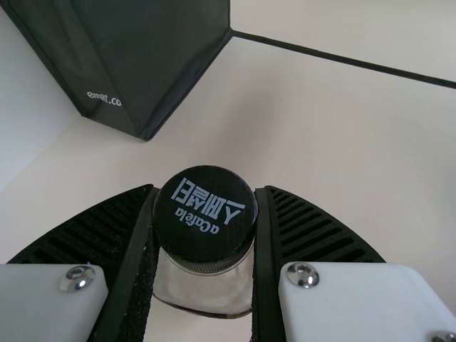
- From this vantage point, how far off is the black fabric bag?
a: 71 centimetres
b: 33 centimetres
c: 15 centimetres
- b: 33 centimetres
